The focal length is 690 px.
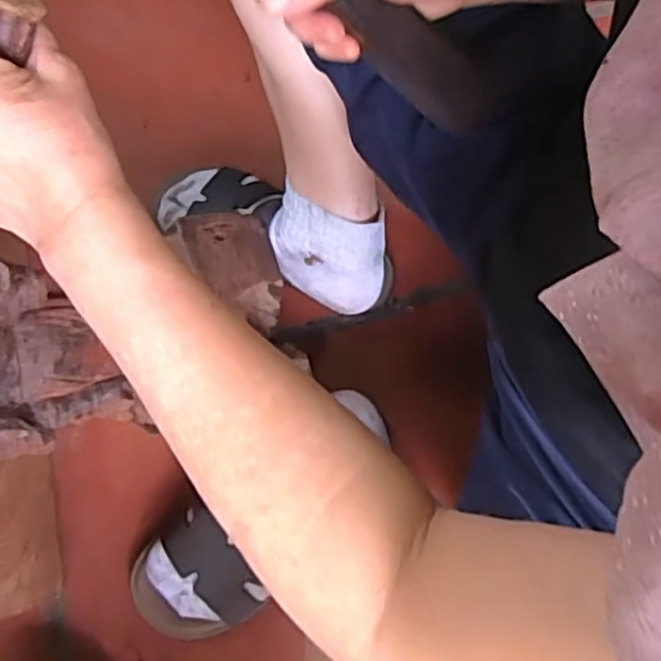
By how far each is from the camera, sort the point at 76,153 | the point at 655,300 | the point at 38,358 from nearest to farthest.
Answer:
1. the point at 655,300
2. the point at 76,153
3. the point at 38,358

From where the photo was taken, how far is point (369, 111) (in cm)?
43.8

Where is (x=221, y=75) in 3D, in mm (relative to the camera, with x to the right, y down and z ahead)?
(-119, -276, 706)

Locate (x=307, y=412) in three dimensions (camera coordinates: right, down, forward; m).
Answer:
(-0.010, 0.030, 0.283)

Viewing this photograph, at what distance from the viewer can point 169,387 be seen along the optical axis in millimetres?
281

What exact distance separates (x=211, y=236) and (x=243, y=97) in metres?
0.25

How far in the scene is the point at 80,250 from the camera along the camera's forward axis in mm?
282

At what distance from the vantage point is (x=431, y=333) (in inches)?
26.11

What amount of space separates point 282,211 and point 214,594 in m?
0.30

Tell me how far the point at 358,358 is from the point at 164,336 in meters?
0.39

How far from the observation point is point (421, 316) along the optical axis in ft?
2.18

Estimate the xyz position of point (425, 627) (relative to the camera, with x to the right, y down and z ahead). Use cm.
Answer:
(2.8, 8.9, 24.0)

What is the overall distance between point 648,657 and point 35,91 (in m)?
0.28

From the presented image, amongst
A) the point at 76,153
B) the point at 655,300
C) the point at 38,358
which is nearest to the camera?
the point at 655,300

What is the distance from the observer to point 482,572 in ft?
0.80

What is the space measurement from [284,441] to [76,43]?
2.038ft

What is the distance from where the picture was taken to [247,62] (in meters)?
0.71

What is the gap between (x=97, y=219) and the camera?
0.28 metres

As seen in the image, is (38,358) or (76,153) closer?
(76,153)

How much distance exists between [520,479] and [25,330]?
307 mm

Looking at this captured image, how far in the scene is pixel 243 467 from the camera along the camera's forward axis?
0.27 m
